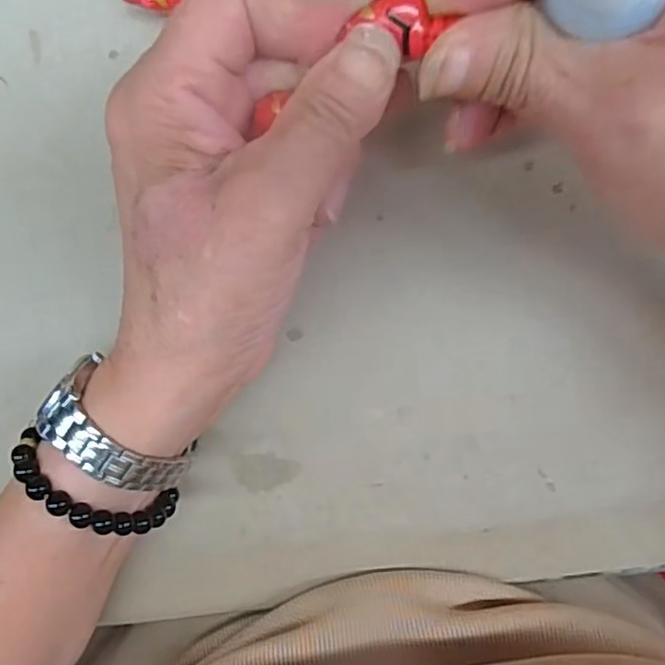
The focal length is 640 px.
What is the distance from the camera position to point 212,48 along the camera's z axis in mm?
170

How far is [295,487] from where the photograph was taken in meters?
0.25

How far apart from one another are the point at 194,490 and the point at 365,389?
8.0 centimetres

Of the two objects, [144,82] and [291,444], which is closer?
[144,82]

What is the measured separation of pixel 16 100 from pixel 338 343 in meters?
0.15

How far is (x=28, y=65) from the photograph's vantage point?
23.5 cm

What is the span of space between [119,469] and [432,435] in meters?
0.12

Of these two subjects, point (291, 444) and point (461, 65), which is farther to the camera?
point (291, 444)

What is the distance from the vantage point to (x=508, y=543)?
0.27 meters

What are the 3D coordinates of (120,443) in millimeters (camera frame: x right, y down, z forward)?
(-66, 34, 184)

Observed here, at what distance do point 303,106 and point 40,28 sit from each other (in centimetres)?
12.9

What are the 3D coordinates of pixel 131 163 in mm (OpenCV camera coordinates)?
(-55, -44, 169)

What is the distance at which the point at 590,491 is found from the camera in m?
0.27

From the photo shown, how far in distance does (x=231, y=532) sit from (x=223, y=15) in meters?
0.18

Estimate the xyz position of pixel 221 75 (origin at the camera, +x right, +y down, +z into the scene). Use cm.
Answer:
(-3.1, -6.6, 17.4)

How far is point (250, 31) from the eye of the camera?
0.575 feet

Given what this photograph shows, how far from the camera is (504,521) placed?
26.6cm

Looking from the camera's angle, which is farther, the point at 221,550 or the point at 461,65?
the point at 221,550

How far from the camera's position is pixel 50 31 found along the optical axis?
236 mm

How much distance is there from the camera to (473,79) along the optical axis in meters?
0.17

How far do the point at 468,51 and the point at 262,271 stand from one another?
71 mm
